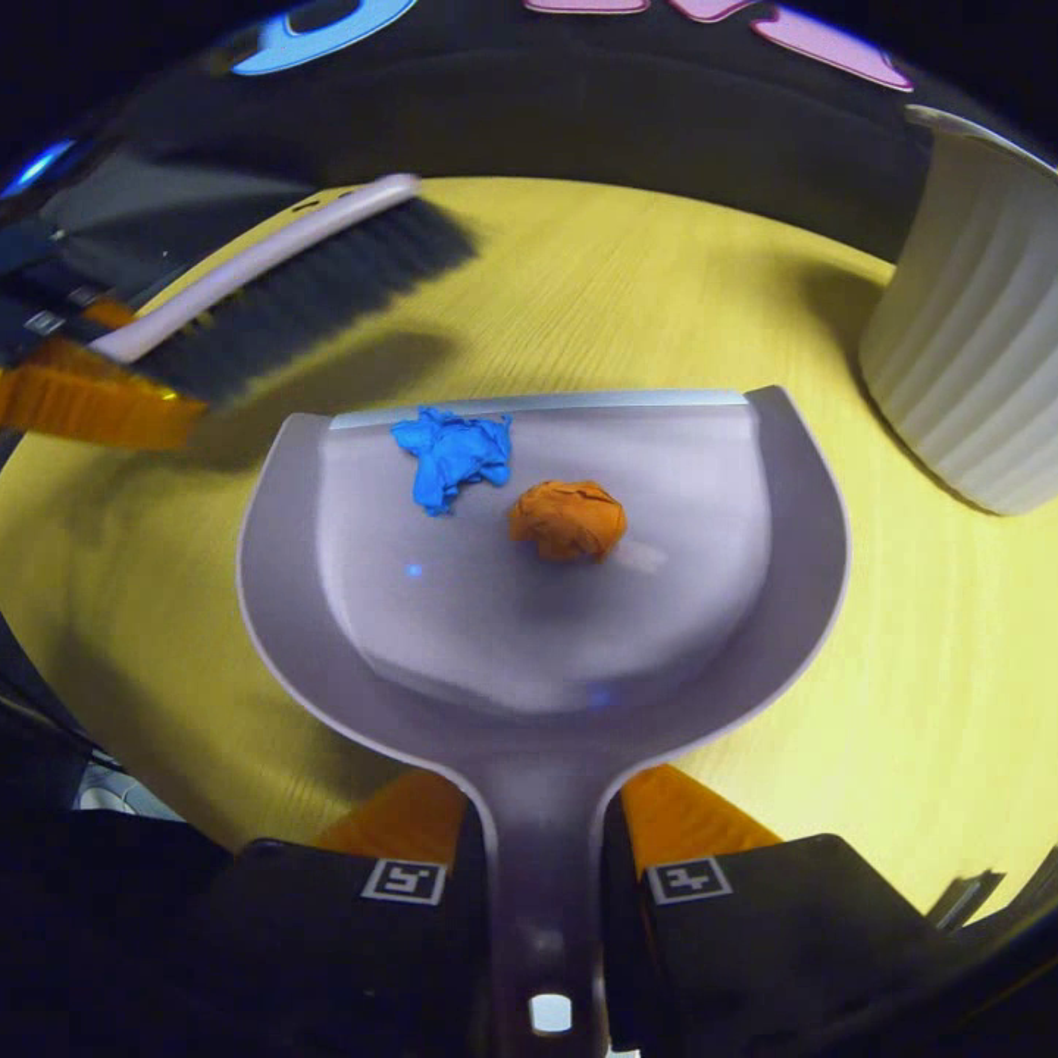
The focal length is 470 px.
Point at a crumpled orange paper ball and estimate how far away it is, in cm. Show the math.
Location: (567, 519)
Edge pixels: (509, 522), (626, 522)
Span in the image = 626 - 509 = 117 px
Actual span ≈ 3.8 cm
Distance from the camera = focal length × actual span / span in the image = 470 × 3.8 / 117 = 15.3 cm
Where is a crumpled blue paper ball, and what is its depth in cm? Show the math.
Location: (450, 456)
Edge pixels: (417, 466), (509, 436)
Span in the image = √((509 - 417)² + (466 - 436)²) = 97 px
Actual span ≈ 3.6 cm
Distance from the camera = focal length × actual span / span in the image = 470 × 3.6 / 97 = 17.4 cm
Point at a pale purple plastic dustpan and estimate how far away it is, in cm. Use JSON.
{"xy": [541, 645], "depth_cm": 14.4}
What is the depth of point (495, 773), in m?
0.105
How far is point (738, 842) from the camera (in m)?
0.073
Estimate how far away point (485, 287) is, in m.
0.257
